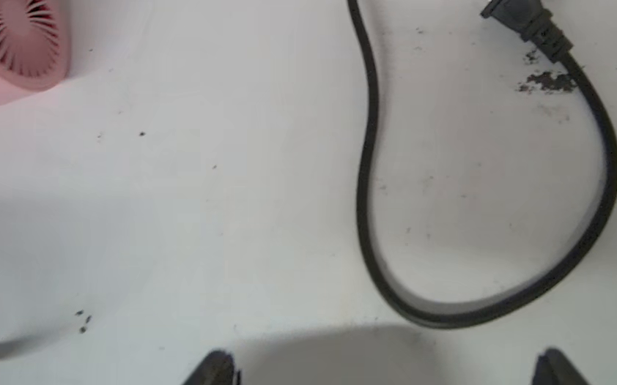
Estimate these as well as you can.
**Question:** What distance separates point (107,363) from the camera, in centimeters?
**Answer:** 22.8 cm

**Question:** camera to point (29,302) distance pls
Measure in centimeters.
**Answer:** 24.5 cm

**Question:** Where along the depth axis is point (601,364), counting from the camera, in centimeters?
**Answer:** 17.7 cm

**Question:** What's the spatial distance between point (107,363) and point (161,120), in centimeters?
**Answer:** 9.7 cm

